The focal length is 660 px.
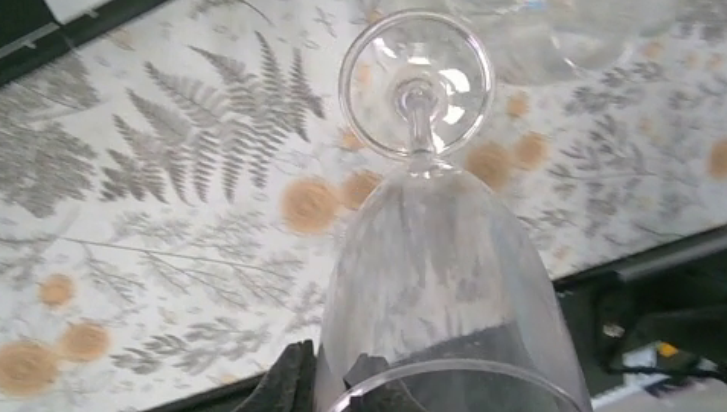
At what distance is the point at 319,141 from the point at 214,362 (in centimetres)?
17.3

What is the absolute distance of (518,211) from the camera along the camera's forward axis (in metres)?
0.538

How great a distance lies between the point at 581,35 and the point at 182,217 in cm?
26.3

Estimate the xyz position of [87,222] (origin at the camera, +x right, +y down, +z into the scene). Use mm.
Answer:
(-173, 10, 407)

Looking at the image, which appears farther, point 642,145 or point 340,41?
point 642,145

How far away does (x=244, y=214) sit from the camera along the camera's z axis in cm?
44.7

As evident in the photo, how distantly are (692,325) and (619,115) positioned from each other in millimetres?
265

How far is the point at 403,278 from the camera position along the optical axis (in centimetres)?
14.2

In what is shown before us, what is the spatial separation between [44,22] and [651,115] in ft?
1.549

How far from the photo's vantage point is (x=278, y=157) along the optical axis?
449 millimetres

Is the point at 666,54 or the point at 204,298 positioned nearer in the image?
the point at 204,298

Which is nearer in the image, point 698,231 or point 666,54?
point 666,54

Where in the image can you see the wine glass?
(445, 283)

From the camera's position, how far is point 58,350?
0.412 m

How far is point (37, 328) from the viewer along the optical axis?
40.5 cm

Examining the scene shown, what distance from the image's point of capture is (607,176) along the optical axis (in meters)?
0.570

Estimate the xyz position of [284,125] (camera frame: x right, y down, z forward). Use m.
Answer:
(-0.054, -0.053, 0.448)

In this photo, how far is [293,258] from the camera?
467mm
